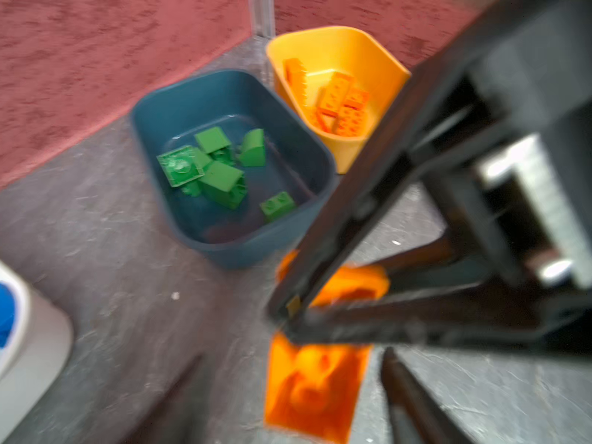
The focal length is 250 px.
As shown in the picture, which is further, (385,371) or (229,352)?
(229,352)

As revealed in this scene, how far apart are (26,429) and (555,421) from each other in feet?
1.33

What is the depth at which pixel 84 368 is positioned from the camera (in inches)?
8.34

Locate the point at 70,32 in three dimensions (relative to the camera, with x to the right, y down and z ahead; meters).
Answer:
(-0.293, -0.231, 0.322)

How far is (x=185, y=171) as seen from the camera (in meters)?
0.26

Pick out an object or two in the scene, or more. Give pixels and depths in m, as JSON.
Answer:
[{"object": "yellow bowl", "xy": [365, 50], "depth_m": 0.393}]

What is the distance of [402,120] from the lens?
49mm

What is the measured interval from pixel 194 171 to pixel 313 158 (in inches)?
5.09

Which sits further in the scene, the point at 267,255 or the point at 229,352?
the point at 267,255

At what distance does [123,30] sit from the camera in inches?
14.45

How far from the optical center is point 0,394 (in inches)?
6.34

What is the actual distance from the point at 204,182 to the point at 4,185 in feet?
1.00

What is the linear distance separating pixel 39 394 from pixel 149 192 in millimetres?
198

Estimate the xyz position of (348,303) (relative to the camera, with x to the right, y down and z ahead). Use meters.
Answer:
(0.016, 0.024, 0.077)

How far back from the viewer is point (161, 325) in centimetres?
23.0

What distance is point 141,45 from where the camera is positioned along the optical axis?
1.304 ft

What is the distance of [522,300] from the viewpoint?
0.185 ft

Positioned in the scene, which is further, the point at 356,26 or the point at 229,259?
the point at 356,26
